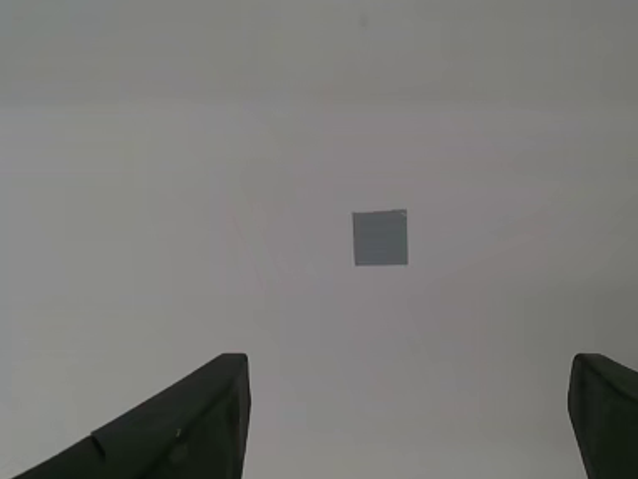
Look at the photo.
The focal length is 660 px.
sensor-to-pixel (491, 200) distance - 28.7 cm
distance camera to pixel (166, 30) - 29.4 cm
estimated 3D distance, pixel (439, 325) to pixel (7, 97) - 21.1 cm
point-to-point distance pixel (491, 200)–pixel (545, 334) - 6.3 cm
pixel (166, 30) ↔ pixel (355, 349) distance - 16.1 cm
